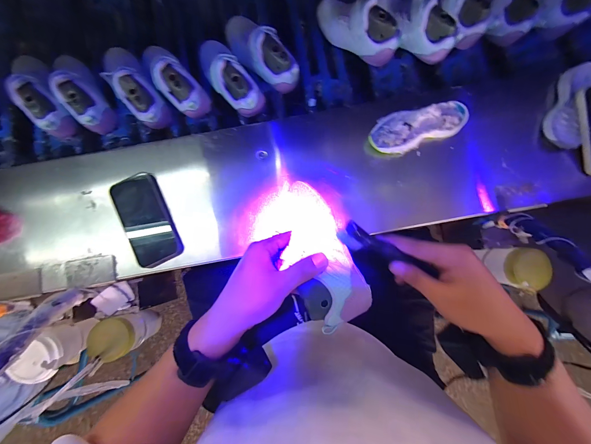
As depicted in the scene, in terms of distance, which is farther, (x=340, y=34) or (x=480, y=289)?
(x=340, y=34)

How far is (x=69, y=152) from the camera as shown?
527mm

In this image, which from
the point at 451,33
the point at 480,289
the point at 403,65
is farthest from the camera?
the point at 403,65

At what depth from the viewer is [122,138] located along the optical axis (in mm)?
525

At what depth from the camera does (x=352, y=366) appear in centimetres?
34.5

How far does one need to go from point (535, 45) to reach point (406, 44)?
28.7 centimetres

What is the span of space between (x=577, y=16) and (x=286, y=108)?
58.4 cm

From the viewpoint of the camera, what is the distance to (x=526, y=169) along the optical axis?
1.678 feet

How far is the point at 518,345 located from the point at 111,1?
0.934 m

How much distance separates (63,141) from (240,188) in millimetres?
368

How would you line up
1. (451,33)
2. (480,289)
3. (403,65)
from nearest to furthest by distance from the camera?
(480,289)
(451,33)
(403,65)

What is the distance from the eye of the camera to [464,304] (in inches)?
10.54

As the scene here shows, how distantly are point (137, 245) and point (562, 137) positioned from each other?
0.780 metres

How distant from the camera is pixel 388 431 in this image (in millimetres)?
253

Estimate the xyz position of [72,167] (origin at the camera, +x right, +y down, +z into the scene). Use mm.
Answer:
(-435, -107, 492)

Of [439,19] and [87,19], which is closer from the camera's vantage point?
[439,19]

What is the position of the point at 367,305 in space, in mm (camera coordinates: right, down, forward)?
(81, 93, 283)

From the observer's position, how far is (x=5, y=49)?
0.592 meters

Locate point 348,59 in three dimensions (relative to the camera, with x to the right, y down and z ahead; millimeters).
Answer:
(112, -345, 535)

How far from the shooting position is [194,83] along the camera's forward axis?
0.476 meters

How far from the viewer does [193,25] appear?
568 millimetres

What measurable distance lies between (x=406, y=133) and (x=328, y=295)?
330mm
